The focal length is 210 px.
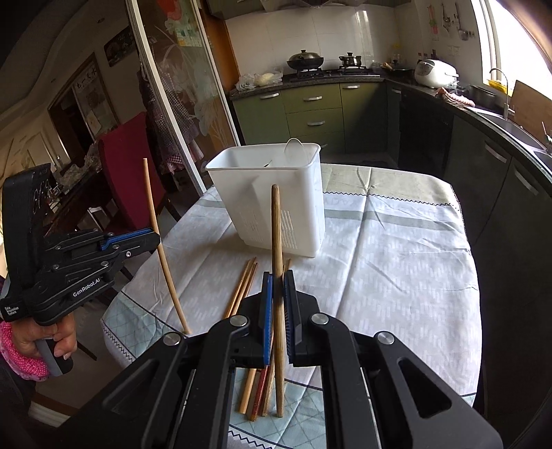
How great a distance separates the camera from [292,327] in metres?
0.08

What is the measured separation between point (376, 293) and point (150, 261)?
0.43 metres

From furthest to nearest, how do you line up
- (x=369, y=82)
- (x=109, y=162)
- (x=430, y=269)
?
1. (x=369, y=82)
2. (x=109, y=162)
3. (x=430, y=269)

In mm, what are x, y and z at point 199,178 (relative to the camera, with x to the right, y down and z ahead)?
(-384, -256, 1021)

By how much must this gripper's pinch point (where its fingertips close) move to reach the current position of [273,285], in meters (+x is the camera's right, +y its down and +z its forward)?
(-0.002, -0.003, -0.008)

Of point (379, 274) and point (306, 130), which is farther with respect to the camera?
point (306, 130)

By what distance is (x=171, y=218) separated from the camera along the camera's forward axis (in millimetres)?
1831

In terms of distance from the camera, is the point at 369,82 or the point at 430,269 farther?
the point at 369,82

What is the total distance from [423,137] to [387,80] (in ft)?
2.02

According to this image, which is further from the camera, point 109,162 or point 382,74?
point 382,74

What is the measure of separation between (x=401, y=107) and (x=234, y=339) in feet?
5.38

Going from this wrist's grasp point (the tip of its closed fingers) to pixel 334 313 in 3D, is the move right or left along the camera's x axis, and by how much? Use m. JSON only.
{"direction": "right", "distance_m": 0.075}

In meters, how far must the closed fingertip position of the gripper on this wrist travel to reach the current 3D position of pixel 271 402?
0.17

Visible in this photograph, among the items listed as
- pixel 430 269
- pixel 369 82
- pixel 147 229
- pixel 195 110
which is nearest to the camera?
pixel 147 229

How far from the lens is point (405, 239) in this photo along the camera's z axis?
0.979 ft

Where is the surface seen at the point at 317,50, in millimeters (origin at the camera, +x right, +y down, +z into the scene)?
(419, -1727, 1497)

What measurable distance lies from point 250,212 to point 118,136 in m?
0.93

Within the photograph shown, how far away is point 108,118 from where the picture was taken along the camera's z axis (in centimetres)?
202.8

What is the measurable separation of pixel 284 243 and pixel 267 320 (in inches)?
9.28

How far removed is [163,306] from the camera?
311mm

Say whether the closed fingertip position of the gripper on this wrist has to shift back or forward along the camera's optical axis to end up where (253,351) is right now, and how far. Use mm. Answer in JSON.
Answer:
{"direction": "back", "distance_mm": 61}

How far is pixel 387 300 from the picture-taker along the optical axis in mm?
241

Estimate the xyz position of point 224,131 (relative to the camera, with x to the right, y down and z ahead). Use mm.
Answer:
(-368, -713, 1433)

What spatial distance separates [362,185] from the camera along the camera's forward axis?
0.42 meters

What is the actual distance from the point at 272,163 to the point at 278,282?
19.8 cm

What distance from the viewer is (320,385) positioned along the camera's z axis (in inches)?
7.38

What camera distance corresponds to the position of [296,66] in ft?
4.66
